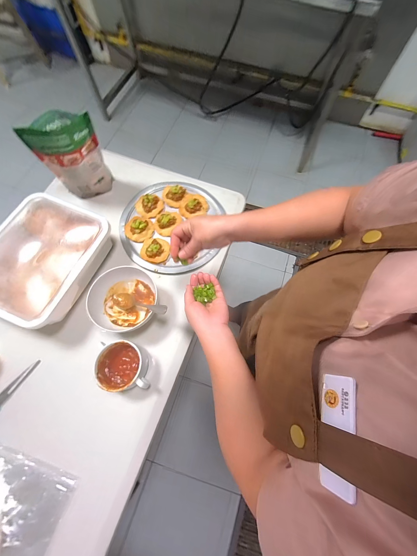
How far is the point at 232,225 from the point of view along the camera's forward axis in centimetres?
37.3

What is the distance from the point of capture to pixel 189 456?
1133 mm

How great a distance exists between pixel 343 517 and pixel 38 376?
64.6cm

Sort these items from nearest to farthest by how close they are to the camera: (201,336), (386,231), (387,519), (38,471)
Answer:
(387,519)
(386,231)
(201,336)
(38,471)

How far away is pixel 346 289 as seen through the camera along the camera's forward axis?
0.197 m

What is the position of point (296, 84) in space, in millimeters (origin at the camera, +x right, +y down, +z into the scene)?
(803, -1740, 1983)

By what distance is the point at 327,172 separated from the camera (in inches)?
73.96

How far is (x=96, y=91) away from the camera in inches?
81.25

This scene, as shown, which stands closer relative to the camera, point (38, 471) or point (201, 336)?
point (201, 336)

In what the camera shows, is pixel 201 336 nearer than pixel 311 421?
No

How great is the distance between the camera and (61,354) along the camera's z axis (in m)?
0.554

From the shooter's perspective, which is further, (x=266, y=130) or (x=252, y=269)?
(x=266, y=130)

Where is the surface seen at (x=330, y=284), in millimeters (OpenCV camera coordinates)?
(128, 8, 215)

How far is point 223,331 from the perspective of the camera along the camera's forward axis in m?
0.368

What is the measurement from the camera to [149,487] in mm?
1045

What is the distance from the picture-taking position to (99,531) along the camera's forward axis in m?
0.433

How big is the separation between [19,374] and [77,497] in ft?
0.979

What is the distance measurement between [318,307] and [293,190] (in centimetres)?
202.5

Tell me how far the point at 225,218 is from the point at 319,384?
290mm

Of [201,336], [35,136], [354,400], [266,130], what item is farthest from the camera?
[266,130]

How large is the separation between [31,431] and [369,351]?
671 mm

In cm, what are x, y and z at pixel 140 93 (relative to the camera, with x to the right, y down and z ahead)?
(-60.8, -168.6, 211.3)

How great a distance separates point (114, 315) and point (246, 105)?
7.749ft
